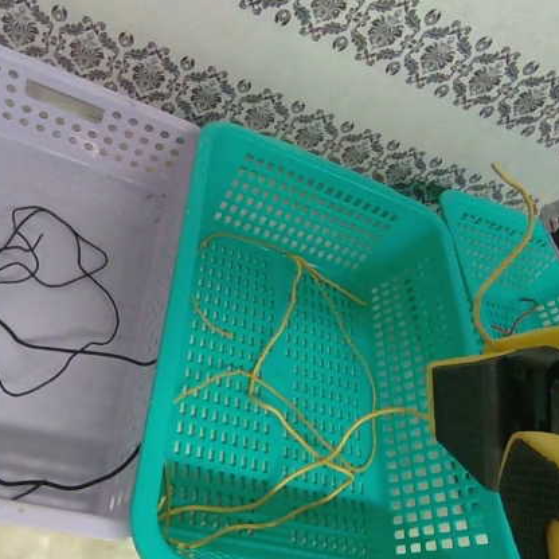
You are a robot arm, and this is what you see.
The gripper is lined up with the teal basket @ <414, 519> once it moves 13.8 centimeters to the right and 28.8 centimeters down.
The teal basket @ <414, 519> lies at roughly 40.9 centimeters from the camera.
